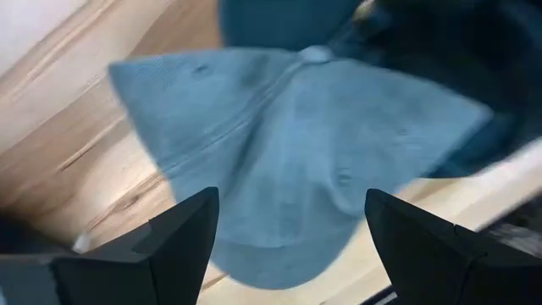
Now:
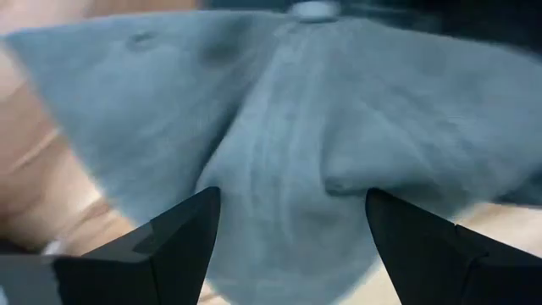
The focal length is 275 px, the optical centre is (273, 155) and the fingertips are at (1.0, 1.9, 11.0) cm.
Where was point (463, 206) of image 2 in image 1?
[406, 182]
